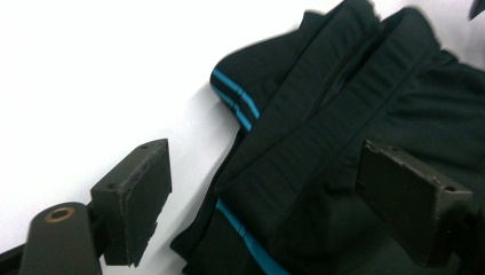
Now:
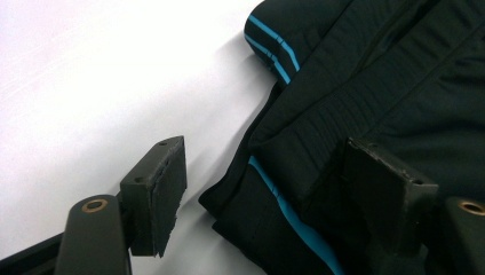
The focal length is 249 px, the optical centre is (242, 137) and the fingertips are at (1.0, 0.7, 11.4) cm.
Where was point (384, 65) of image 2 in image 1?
[338, 106]
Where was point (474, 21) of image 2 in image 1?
[408, 63]
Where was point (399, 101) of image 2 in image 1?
[354, 136]
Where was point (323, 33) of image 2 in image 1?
[279, 81]
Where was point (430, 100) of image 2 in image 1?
[380, 133]
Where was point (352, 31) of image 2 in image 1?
[307, 77]
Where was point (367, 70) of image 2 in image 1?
[322, 111]
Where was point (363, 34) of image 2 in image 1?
[316, 79]
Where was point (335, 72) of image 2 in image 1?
[293, 115]
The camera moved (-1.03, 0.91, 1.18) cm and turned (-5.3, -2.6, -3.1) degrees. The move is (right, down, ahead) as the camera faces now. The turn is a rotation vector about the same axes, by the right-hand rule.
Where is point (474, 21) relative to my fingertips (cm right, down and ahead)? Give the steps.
Same point in image 1: (408, 63)
Lens distortion: small
Without the rotation = (408, 63) rotated by (5.3, 2.6, 3.1) degrees = (435, 44)
Parallax in x = 435 - 474 = -39 px
Pixels from centre = 435 - 242 = 193 px
Depth = (focal length * move right - pixels from centre * move ahead) / parallax = (249 * (-1.03) - 193 * 1.18) / (-39) = (-256.47 - 227.74) / (-39) = -484.21 / (-39) = 12.4 cm
Right of the camera = (x - centre x) * depth / focal length = (474 - 242) * 12.4 / 249 = 11.6 cm
Down from the camera = (y - centre y) * depth / focal length = (21 - 137) * 12.4 / 249 = -5.8 cm
Offset = (right, down, depth) - fingertips = (11.6, -5.8, 12.4) - (1.0, 0.7, 11.4) = (10.6, -6.5, 1.0) cm
Between the fingers? no
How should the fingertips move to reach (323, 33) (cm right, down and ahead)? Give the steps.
Same point in image 1: (279, 81)
Lens distortion: small
Without the rotation = (279, 81) rotated by (5.3, 2.6, 3.1) degrees = (295, 58)
Parallax in x = 295 - 323 = -28 px
Pixels from centre = 295 - 242 = 53 px
Depth = (focal length * move right - pixels from centre * move ahead) / parallax = (249 * (-1.03) - 53 * 1.18) / (-28) = (-256.47 - 62.54) / (-28) = -319.01 / (-28) = 11.4 cm
Right of the camera = (x - centre x) * depth / focal length = (323 - 242) * 11.4 / 249 = 3.7 cm
Down from the camera = (y - centre y) * depth / focal length = (33 - 137) * 11.4 / 249 = -4.8 cm
Offset = (right, down, depth) - fingertips = (3.7, -4.8, 11.4) - (1.0, 0.7, 11.4) = (2.7, -5.5, 0.0) cm
Between the fingers? no
